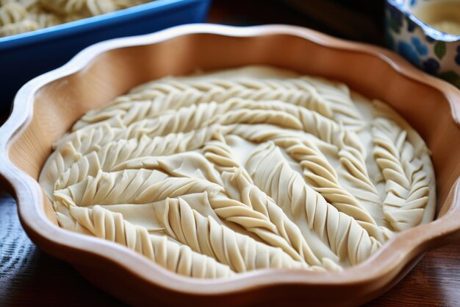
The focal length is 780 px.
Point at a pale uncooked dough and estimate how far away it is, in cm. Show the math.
Pixel: (242, 172)
Endpoints: (42, 172), (433, 175)
Span in the image = sqrt((433 - 42)^2 + (175 - 172)^2) = 391 px
Actual span ≈ 22.5 cm
Depth = focal length * actual span / span in the image = 780 * 22.5 / 391 = 44.9 cm
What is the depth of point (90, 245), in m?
0.37
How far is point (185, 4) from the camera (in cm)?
53.9
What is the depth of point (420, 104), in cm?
48.5
